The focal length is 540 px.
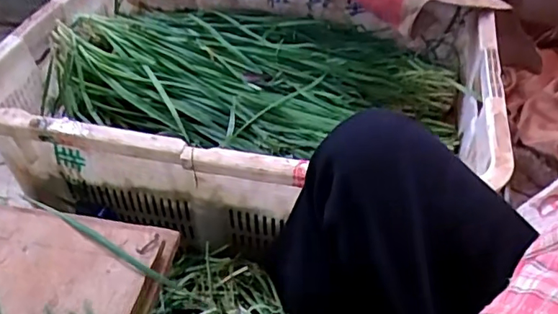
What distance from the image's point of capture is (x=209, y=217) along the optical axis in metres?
0.682

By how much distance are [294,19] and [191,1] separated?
0.186 metres

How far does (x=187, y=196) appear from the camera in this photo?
66.4 centimetres

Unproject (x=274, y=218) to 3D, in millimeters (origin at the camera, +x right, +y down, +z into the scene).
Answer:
(-5, 75, 655)

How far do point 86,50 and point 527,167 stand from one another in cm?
85.2

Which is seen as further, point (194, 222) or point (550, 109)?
point (550, 109)

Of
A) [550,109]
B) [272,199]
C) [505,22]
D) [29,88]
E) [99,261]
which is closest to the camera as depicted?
[99,261]

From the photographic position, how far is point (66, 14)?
853 mm

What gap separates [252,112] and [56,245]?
358 mm

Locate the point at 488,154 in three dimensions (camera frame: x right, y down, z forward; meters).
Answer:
(0.234, -0.003, 0.601)

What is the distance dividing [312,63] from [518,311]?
1.930 ft

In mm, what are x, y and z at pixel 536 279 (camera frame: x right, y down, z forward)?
(140, 67, 292)

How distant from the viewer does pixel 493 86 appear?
675mm

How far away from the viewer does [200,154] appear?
0.579m

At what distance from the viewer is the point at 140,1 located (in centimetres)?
93.8

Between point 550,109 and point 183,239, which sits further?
point 550,109

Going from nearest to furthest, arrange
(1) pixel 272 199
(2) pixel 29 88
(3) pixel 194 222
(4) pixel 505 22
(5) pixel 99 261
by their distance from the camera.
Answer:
(5) pixel 99 261
(1) pixel 272 199
(3) pixel 194 222
(2) pixel 29 88
(4) pixel 505 22

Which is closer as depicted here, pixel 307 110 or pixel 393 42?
pixel 307 110

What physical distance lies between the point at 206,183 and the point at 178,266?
155 millimetres

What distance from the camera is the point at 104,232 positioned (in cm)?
46.4

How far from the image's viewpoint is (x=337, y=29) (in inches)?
34.93

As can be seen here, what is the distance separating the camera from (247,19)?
0.879 m

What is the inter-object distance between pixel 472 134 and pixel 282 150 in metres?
0.251
